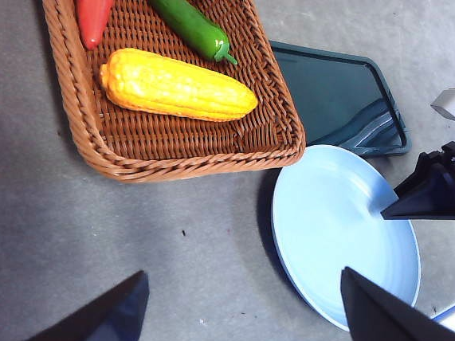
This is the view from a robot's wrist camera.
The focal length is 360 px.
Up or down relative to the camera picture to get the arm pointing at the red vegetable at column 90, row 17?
Up.
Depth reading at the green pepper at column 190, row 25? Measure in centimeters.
Roughly 35.0 cm.
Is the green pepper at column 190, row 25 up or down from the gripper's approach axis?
Up.
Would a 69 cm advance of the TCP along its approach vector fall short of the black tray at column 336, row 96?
No.
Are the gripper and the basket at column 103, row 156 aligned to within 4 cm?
No.
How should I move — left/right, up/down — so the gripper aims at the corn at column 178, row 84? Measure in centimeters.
Left: 5.5 cm, then up: 5.0 cm.
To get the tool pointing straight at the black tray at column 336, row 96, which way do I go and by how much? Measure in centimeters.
Right: 12.3 cm, then up: 2.0 cm.
